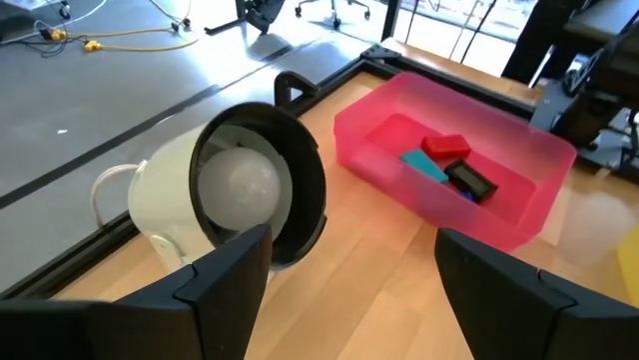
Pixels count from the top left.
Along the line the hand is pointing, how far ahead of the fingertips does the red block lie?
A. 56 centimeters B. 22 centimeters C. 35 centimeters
C
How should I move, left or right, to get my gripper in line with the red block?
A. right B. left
A
